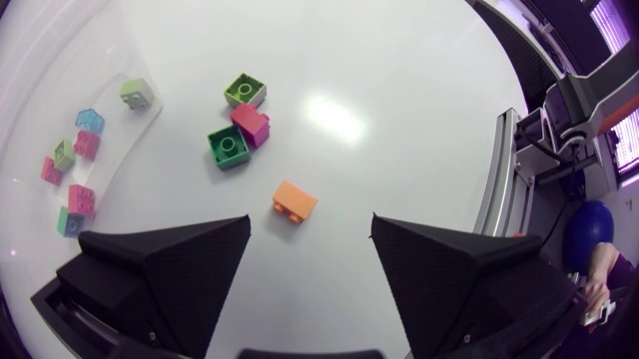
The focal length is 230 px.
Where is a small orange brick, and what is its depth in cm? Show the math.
Location: (295, 200)
Opposite edges: (276, 191), (309, 213)
Size in the image = √((309 − 276)² + (213 − 191)²) = 40 px
Actual size ≈ 3.1 cm
Distance = focal length × actual size / size in the image = 230 × 3.1 / 40 = 17.8 cm
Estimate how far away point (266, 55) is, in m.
0.254
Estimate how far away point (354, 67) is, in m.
0.263
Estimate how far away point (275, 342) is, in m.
0.160
